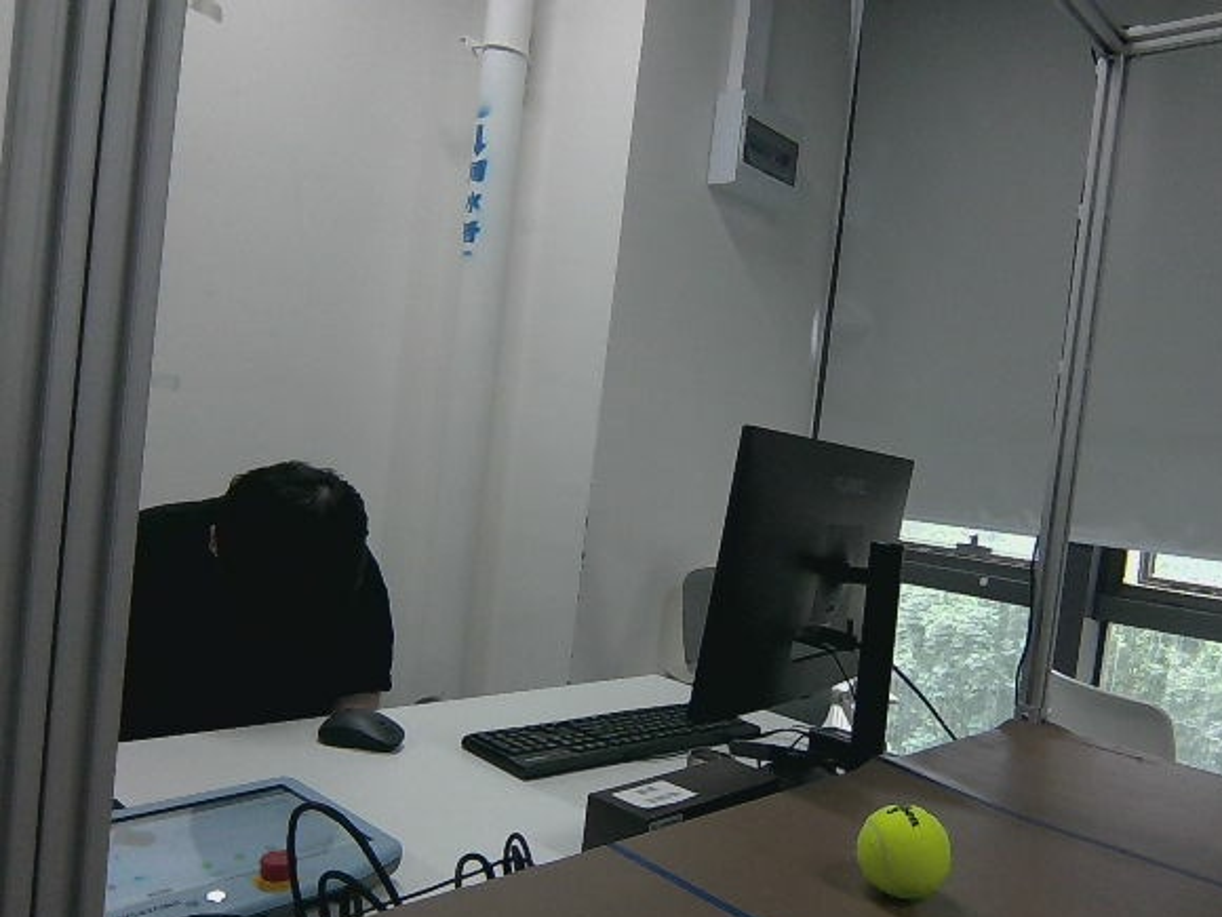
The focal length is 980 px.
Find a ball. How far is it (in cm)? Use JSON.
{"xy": [900, 842], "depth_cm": 71.7}
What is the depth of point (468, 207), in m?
2.616
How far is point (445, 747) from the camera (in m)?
1.255
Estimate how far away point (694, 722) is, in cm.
102.3
